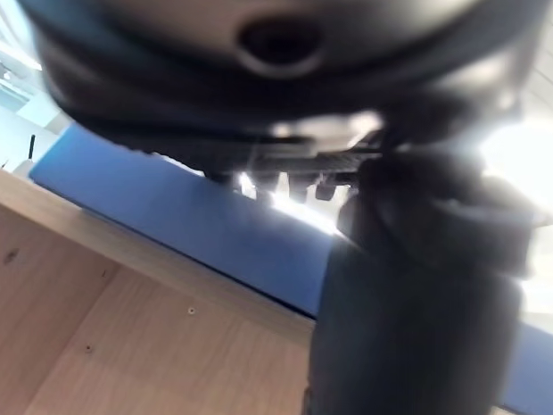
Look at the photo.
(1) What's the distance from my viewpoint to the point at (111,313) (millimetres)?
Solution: 331 millimetres.
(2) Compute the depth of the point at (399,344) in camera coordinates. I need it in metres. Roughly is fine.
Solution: 0.05 metres.
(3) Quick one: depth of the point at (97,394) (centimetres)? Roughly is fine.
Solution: 30 centimetres.
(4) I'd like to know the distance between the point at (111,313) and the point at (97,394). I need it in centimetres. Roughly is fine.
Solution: 9 centimetres.
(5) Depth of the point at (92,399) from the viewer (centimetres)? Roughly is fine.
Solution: 30 centimetres.
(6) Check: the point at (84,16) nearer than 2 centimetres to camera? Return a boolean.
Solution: False
